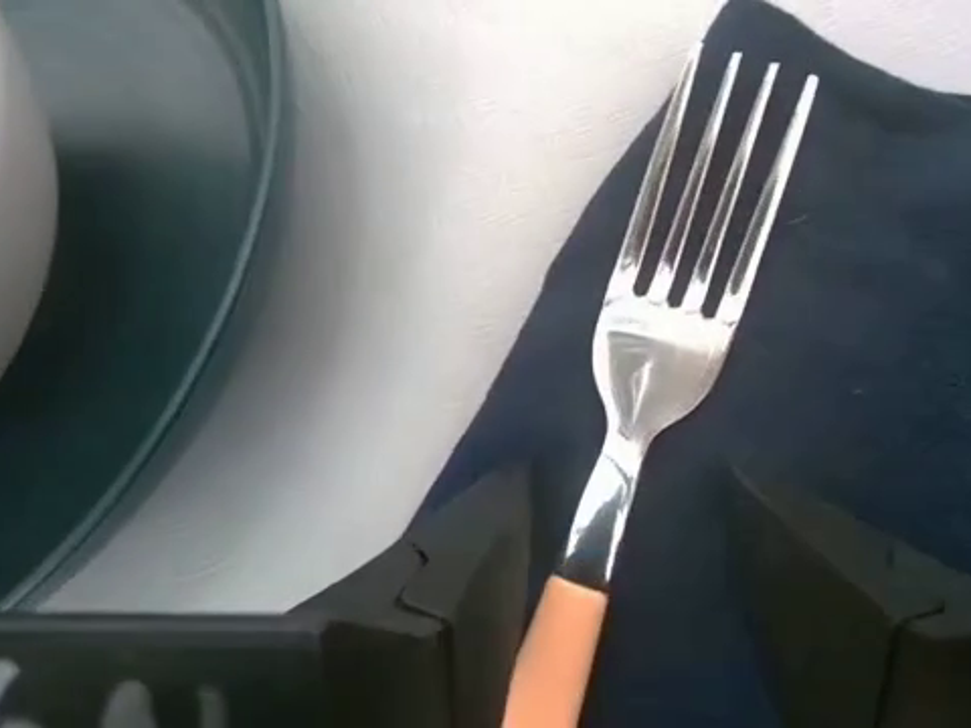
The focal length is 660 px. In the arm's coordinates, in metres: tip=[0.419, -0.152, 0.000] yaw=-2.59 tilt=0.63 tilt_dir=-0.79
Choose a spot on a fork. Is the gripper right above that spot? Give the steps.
Fork: pixel (652, 365)
Where the gripper would land: (627, 480)
Offset right in the image ≈ 0.005 m
Offset up in the image ≈ 0.019 m
Image right, in the arm's axes = (cos(yaw), sin(yaw)) = (cos(-2.59), sin(-2.59)) = (-0.852, -0.524)
Image up, in the arm's axes = (-sin(yaw), cos(yaw)) = (0.524, -0.852)
Move = offset right × image right + offset up × image up = 0.005 × (-0.852, -0.524) + 0.019 × (0.524, -0.852) = (0.006, -0.019) m
New position = tip + move = (0.419, -0.152) + (0.006, -0.019) = (0.425, -0.171) m
Length of the move = √(0.006² + (-0.019)²) = 0.01992 m
Lined up (within 0.02 m)? 0.01992 < 0.02, so yes
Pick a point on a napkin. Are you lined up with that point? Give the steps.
Napkin: pixel (965, 365)
Where the gripper would land: (627, 480)
Offset right in the image ≈ 0.055 m
Offset up in the image ≈ 0.018 m
Image right, in the arm's axes = (cos(yaw), sin(yaw)) = (cos(-2.59), sin(-2.59)) = (-0.852, -0.524)
Image up, in the arm's axes = (-sin(yaw), cos(yaw)) = (0.524, -0.852)
Move = offset right × image right + offset up × image up = 0.055 × (-0.852, -0.524) + 0.018 × (0.524, -0.852) = (-0.037, -0.044) m
New position = tip + move = (0.419, -0.152) + (-0.037, -0.044) = (0.382, -0.196) m
Length of the move = √((-0.037)² + (-0.044)²) = 0.057 m
Lined up (within 0.02 m)? 0.057 ≥ 0.02, so no
